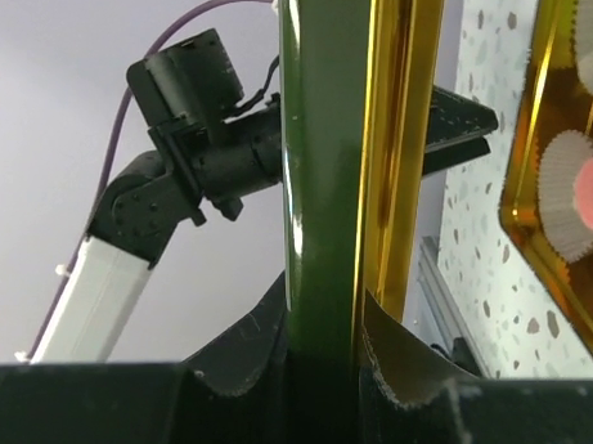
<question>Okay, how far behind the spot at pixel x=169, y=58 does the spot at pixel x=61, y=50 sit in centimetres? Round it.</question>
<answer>27cm</answer>
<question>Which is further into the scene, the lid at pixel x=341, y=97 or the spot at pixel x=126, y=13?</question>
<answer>the spot at pixel x=126, y=13</answer>
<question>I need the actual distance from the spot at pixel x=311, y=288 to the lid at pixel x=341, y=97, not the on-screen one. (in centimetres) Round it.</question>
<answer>3cm</answer>
